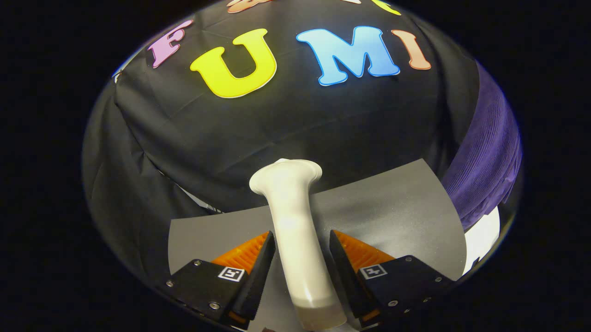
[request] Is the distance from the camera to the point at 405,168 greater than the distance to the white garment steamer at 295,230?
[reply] Yes.
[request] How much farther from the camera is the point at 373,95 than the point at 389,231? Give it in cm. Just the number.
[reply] 34.9
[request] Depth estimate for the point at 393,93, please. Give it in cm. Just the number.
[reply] 46.0
